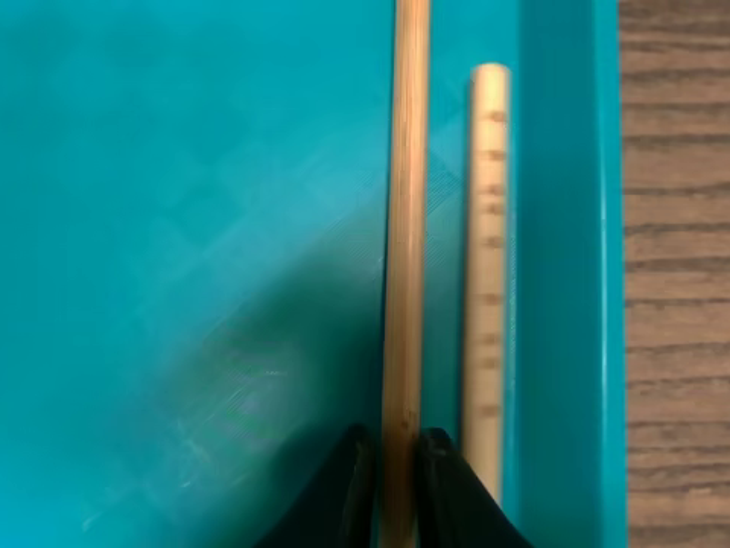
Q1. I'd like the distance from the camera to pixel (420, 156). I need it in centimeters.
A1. 10.2cm or so.

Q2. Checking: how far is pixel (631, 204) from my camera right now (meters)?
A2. Somewhere near 0.109m.

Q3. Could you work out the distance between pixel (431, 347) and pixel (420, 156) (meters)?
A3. Roughly 0.040m.

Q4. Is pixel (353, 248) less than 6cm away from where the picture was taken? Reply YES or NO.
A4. NO

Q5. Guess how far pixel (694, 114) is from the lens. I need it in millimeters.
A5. 112mm, roughly.

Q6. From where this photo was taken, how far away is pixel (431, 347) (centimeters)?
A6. Estimated at 10.1cm.

